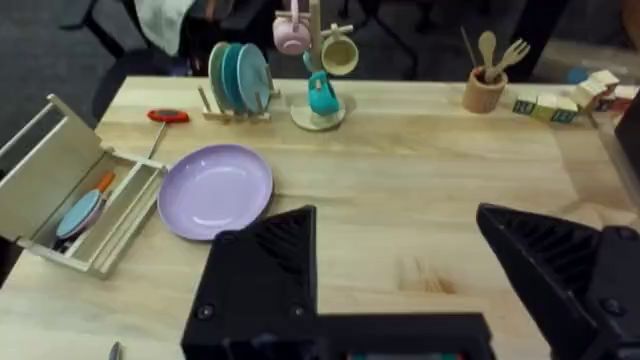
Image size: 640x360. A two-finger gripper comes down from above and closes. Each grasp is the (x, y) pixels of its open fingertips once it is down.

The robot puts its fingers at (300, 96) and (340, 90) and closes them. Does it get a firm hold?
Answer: Yes

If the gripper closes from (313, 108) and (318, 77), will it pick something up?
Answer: Yes

